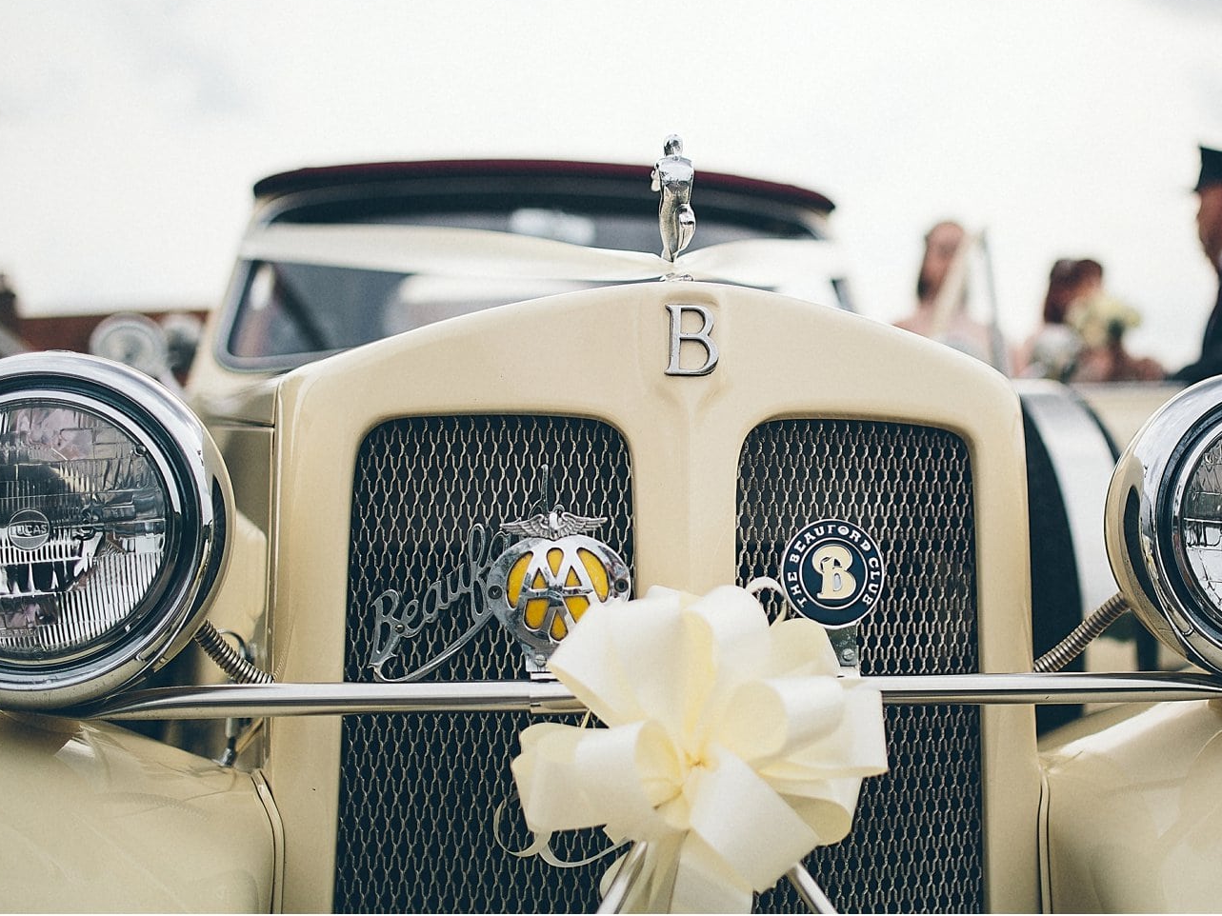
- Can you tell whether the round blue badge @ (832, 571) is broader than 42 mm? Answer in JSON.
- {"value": true}
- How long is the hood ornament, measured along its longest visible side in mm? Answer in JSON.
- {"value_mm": 119}
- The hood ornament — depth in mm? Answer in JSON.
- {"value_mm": 1217}
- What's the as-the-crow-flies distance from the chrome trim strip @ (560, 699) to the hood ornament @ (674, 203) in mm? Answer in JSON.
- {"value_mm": 432}
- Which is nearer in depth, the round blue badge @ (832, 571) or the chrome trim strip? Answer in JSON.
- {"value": "chrome trim strip"}
